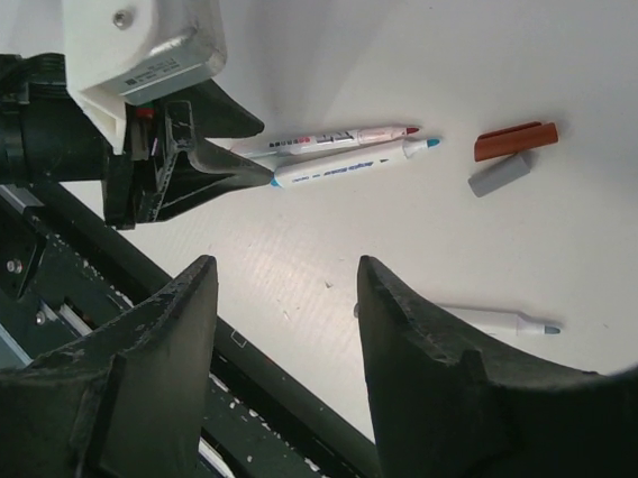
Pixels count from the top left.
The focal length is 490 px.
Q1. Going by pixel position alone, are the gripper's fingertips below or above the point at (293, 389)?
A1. The gripper's fingertips appear above the point at (293, 389) in the camera image.

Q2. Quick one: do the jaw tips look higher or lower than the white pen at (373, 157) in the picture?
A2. The jaw tips are lower in the picture.

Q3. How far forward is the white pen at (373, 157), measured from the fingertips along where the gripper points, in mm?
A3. About 127 mm along the axis.

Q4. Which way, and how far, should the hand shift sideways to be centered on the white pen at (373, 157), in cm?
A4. It comes to 5.1 cm to the right.

